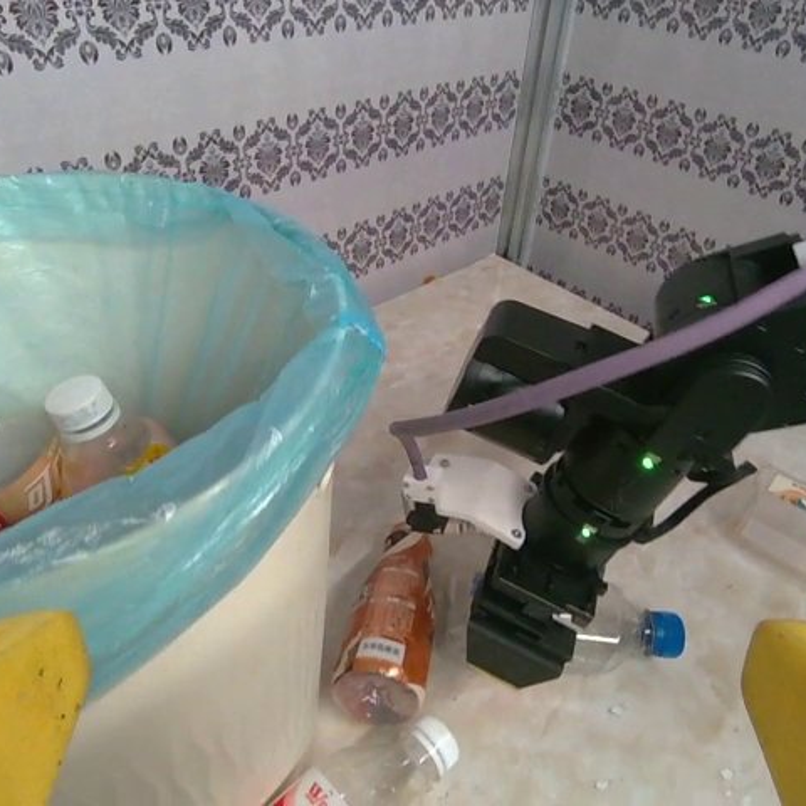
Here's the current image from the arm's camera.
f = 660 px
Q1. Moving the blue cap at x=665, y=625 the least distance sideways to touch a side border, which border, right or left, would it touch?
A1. Right.

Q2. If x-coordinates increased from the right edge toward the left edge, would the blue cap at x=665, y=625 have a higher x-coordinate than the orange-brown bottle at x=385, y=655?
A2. No.

